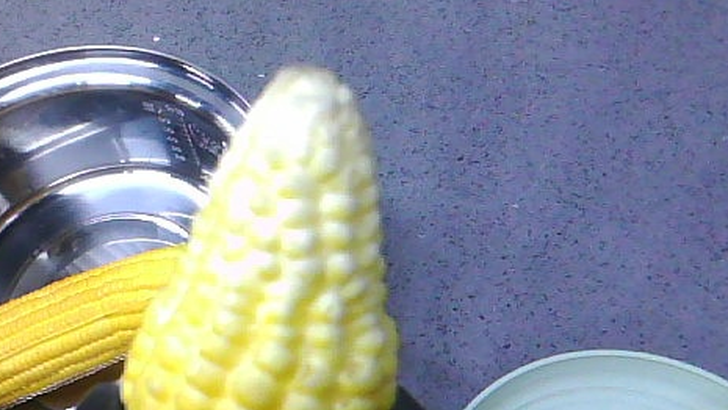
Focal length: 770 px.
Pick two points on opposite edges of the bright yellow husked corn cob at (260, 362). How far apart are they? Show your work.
True size ≈ 3.6 cm
Endpoints: (128, 350), (395, 376)
Size in pixels = √((395 - 128)² + (376 - 350)²) = 268 px
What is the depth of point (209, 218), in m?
0.099
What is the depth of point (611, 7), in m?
0.547
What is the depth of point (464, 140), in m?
0.512
